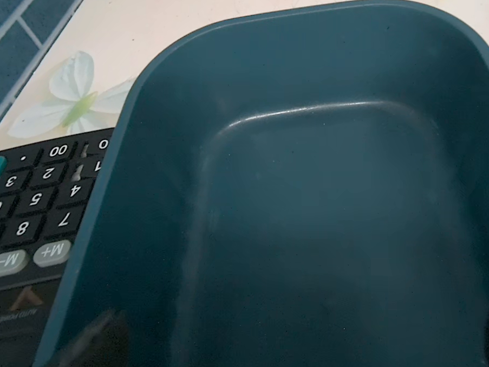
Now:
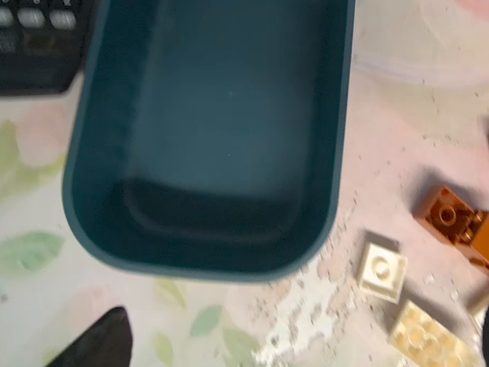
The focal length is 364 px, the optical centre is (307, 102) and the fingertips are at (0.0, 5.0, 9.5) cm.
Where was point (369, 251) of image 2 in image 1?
out of view
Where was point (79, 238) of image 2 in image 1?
out of view
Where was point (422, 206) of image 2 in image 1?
out of view
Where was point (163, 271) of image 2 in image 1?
out of view
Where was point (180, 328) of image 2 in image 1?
out of view
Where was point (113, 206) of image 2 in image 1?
out of view
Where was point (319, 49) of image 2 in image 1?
[457, 193]
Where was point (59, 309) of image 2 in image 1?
out of view
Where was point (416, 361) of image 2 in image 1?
out of view
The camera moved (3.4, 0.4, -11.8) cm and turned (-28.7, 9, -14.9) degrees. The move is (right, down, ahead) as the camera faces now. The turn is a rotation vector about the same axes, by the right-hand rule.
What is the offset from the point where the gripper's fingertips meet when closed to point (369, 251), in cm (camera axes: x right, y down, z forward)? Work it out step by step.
In image 1: out of view, so can't triangulate
Depth ≈ 28.6 cm
Right of the camera ≈ 4.9 cm
Down from the camera ≈ 10.9 cm
From the fingertips = (right, down, depth) − fingertips = (4.9, 10.9, 28.6) − (0.0, 5.0, 9.5) = (4.9, 5.9, 19.1) cm
If I closed now, would that point be between the fingertips? no
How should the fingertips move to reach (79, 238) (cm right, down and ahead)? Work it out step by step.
In image 1: out of view, so can't triangulate
Depth ≈ 20.5 cm
Right of the camera ≈ -12.8 cm
Down from the camera ≈ 7.1 cm
From the fingertips = (right, down, depth) − fingertips = (-12.8, 7.1, 20.5) − (0.0, 5.0, 9.5) = (-12.8, 2.1, 11.0) cm
If I closed now, would that point be between the fingertips? no
